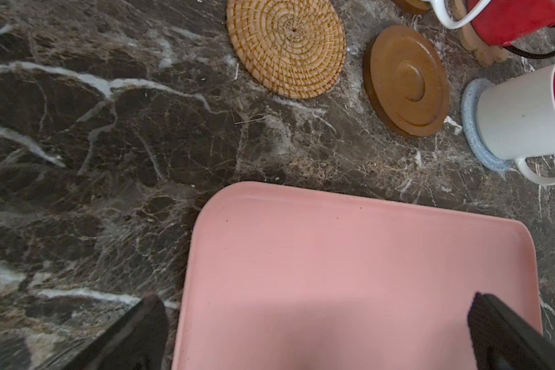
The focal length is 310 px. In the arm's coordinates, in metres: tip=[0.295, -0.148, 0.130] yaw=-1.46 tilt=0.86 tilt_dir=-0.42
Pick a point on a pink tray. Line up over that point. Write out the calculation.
Pink tray: at (332, 285)
Going straight down, the gripper lands at: (218, 270)
Gap right in the image ≈ 0.087 m
Gap up in the image ≈ -0.016 m
Image right, in the arm's axes = (cos(yaw), sin(yaw)) = (cos(-1.46), sin(-1.46)) = (0.111, -0.994)
Image up, in the arm's axes = (-sin(yaw), cos(yaw)) = (0.994, 0.111)
Move = gap right × image right + gap up × image up = 0.087 × (0.111, -0.994) + (-0.016) × (0.994, 0.111) = (-0.006, -0.088) m
New position = tip + move = (0.295, -0.148) + (-0.006, -0.088) = (0.289, -0.236) m
Distance to move = √((-0.006)² + (-0.088)²) = 0.088 m
Lined up before moving (within 0.02 m)? 0.088 ≥ 0.02, so no
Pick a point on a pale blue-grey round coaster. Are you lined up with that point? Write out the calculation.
Pale blue-grey round coaster: at (478, 85)
Going straight down, the gripper lands at: (218, 270)
Gap right in the image ≈ 0.300 m
Gap up in the image ≈ 0.180 m
Image right, in the arm's axes = (cos(yaw), sin(yaw)) = (cos(-1.46), sin(-1.46)) = (0.111, -0.994)
Image up, in the arm's axes = (-sin(yaw), cos(yaw)) = (0.994, 0.111)
Move = gap right × image right + gap up × image up = 0.300 × (0.111, -0.994) + 0.180 × (0.994, 0.111) = (0.212, -0.278) m
New position = tip + move = (0.295, -0.148) + (0.212, -0.278) = (0.507, -0.426) m
Distance to move = √(0.212² + (-0.278)²) = 0.350 m
Lined up (within 0.02 m)? 0.350 ≥ 0.02, so no
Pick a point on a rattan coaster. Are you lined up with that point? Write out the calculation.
Rattan coaster: at (287, 34)
Going straight down, the gripper lands at: (218, 270)
Gap right in the image ≈ 0.042 m
Gap up in the image ≈ 0.166 m
Image right, in the arm's axes = (cos(yaw), sin(yaw)) = (cos(-1.46), sin(-1.46)) = (0.111, -0.994)
Image up, in the arm's axes = (-sin(yaw), cos(yaw)) = (0.994, 0.111)
Move = gap right × image right + gap up × image up = 0.042 × (0.111, -0.994) + 0.166 × (0.994, 0.111) = (0.170, -0.023) m
New position = tip + move = (0.295, -0.148) + (0.170, -0.023) = (0.465, -0.171) m
Distance to move = √(0.170² + (-0.023)²) = 0.172 m
Lined up (within 0.02 m)? 0.172 ≥ 0.02, so no
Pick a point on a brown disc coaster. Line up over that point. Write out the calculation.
Brown disc coaster: at (405, 74)
Going straight down, the gripper lands at: (218, 270)
Gap right in the image ≈ 0.172 m
Gap up in the image ≈ 0.164 m
Image right, in the arm's axes = (cos(yaw), sin(yaw)) = (cos(-1.46), sin(-1.46)) = (0.111, -0.994)
Image up, in the arm's axes = (-sin(yaw), cos(yaw)) = (0.994, 0.111)
Move = gap right × image right + gap up × image up = 0.172 × (0.111, -0.994) + 0.164 × (0.994, 0.111) = (0.182, -0.153) m
New position = tip + move = (0.295, -0.148) + (0.182, -0.153) = (0.477, -0.301) m
Distance to move = √(0.182² + (-0.153)²) = 0.238 m
Lined up before moving (within 0.02 m)? 0.238 ≥ 0.02, so no
